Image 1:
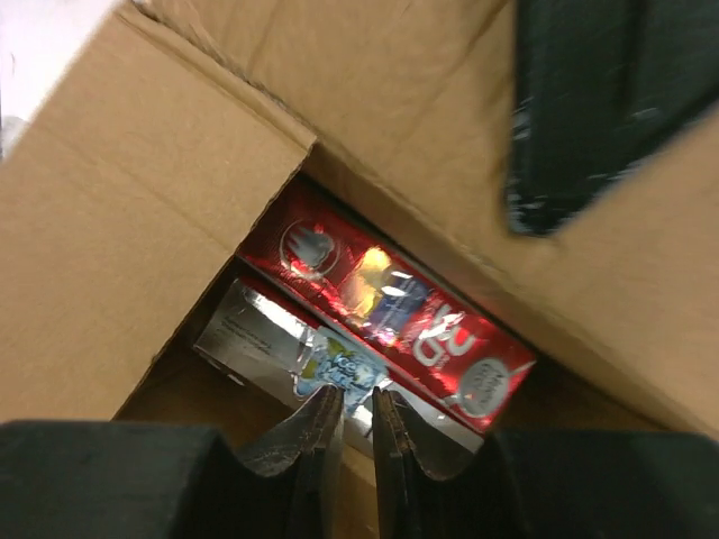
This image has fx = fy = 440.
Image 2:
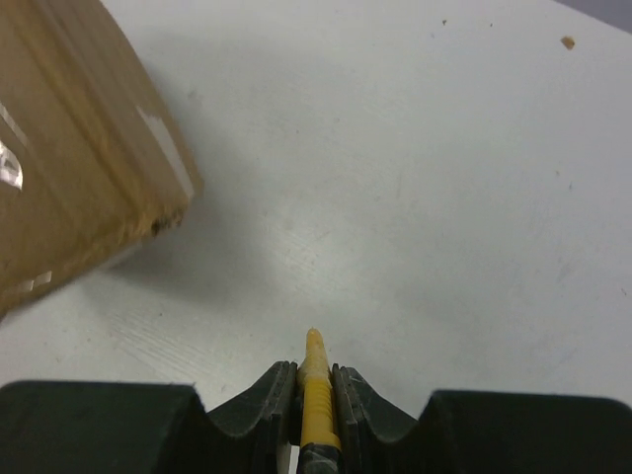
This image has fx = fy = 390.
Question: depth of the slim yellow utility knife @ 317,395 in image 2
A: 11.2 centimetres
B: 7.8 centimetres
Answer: A

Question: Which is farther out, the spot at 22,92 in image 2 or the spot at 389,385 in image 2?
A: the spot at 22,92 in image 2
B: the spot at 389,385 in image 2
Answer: B

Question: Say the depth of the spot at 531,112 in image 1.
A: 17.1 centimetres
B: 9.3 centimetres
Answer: B

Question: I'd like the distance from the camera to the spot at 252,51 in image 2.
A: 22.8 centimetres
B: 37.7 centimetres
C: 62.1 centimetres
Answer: B

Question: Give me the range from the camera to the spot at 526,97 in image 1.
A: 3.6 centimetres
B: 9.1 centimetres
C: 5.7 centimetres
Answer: B

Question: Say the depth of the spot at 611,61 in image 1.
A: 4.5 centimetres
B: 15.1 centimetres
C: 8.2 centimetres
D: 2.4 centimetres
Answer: C

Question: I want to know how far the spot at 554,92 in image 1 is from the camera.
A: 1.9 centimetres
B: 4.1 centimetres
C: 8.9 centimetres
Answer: C

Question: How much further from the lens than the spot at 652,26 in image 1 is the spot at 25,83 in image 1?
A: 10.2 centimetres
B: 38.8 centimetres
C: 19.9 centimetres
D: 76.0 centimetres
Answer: C

